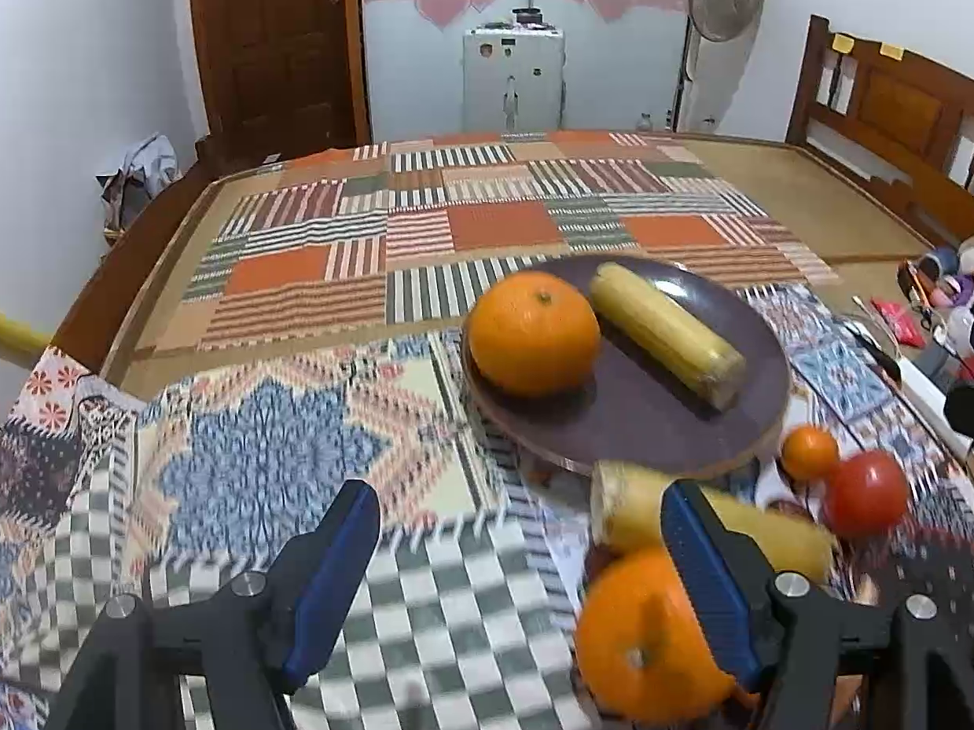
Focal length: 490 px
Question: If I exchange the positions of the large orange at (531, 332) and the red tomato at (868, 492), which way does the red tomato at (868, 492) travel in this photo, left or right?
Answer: Left

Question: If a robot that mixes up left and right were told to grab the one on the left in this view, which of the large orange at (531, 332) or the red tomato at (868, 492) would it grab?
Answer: The red tomato

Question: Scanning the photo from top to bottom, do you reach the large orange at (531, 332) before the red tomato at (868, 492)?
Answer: Yes

